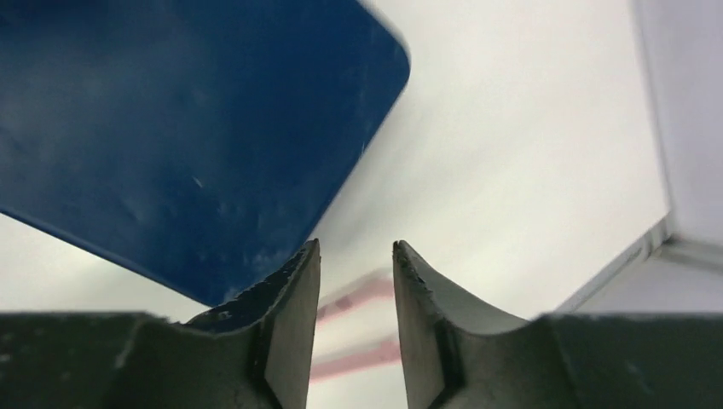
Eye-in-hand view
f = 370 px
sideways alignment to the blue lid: left by 8 centimeters
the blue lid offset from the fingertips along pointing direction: 7 centimeters
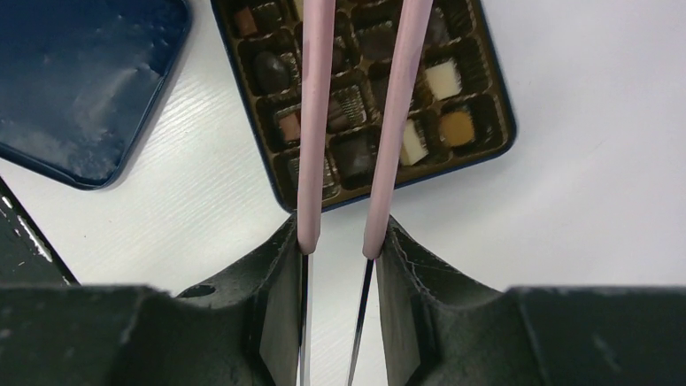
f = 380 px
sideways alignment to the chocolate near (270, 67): left by 6 centimeters
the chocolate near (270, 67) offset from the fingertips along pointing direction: 17 centimeters
